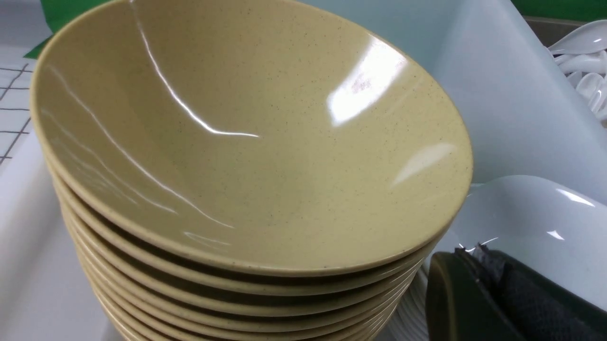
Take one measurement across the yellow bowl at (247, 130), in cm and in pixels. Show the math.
Real span: about 20.8 cm
Opposite edges: (39, 138), (468, 138)
Apparent span = 468 - 39 = 429 px
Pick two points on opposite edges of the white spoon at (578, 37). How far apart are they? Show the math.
Real span: about 3.6 cm
Opposite edges: (576, 29), (582, 53)
Apparent span = sqrt((582 - 576)^2 + (53 - 29)^2) = 25 px
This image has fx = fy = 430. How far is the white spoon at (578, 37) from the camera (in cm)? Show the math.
Depth = focal length * real span / apparent span = 430 * 3.6 / 25 = 61.9 cm
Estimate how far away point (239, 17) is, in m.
0.297
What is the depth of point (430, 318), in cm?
10.2
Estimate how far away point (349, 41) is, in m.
0.303
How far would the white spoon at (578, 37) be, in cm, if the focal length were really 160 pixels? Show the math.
Depth = focal length * real span / apparent span = 160 * 3.6 / 25 = 23.0 cm
